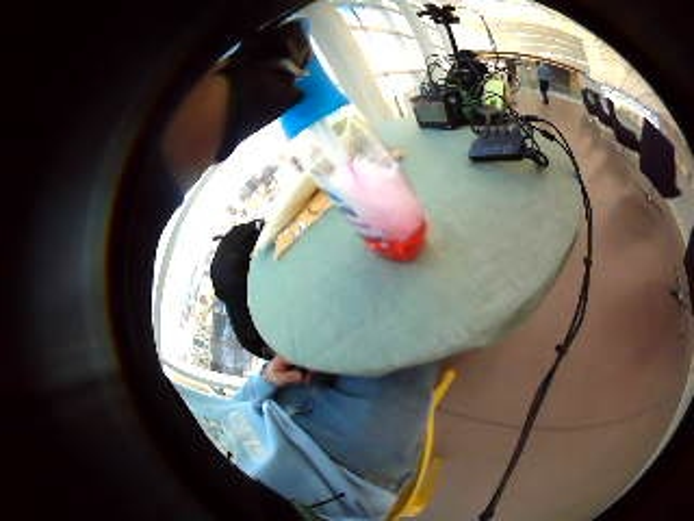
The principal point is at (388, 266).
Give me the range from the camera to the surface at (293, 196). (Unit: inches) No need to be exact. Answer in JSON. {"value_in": 14}
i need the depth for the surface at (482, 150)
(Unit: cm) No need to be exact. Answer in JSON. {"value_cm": 19}
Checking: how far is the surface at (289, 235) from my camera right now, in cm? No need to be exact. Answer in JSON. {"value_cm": 34}
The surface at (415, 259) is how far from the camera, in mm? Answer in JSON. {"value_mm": 188}
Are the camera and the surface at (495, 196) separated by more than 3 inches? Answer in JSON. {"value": true}
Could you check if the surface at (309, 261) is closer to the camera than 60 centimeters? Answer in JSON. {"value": true}
